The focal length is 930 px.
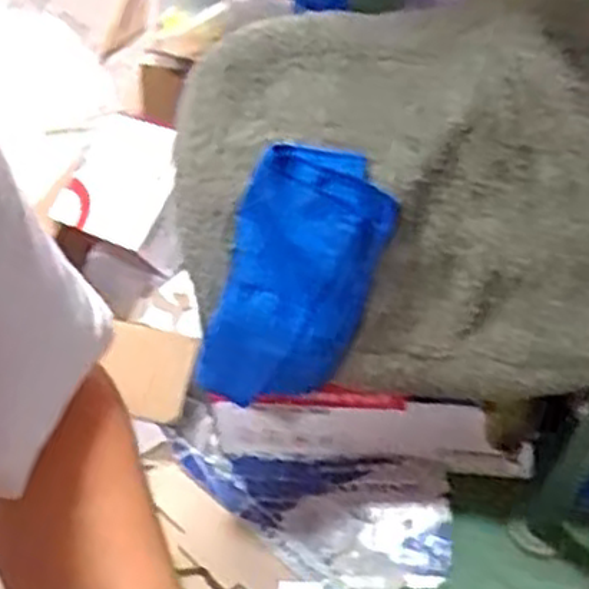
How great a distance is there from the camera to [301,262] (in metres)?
1.01

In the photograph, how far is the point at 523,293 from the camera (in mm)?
1054

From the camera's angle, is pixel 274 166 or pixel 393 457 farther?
pixel 393 457

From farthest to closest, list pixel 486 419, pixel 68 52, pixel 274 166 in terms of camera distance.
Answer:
pixel 68 52 > pixel 486 419 > pixel 274 166

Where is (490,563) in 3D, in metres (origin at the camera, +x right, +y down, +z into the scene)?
(0.241, 0.332, 1.149)

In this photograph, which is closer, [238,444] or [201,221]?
[201,221]

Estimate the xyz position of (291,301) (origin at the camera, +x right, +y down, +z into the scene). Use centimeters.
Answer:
(-0.3, 0.8, 103.0)

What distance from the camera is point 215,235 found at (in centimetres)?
100.6

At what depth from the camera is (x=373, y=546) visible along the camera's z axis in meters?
1.18

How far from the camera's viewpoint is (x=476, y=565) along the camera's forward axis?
115.1cm

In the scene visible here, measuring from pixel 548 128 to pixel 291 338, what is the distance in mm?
348

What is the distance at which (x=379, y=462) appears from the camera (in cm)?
125.3

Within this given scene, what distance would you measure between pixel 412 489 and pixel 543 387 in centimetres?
25.6

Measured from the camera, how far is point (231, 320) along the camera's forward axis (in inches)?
41.05

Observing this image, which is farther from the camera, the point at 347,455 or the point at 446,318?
the point at 347,455

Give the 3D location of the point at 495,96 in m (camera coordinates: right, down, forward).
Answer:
(0.208, -0.205, 1.018)

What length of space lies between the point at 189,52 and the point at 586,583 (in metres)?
0.86

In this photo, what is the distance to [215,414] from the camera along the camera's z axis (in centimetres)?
124.5

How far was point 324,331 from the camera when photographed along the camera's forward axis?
1056mm

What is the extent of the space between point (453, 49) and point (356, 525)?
0.59 metres

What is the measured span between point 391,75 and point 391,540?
56.9 centimetres

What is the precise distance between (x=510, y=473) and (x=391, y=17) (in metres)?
0.60

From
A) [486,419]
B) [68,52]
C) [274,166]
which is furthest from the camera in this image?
[68,52]
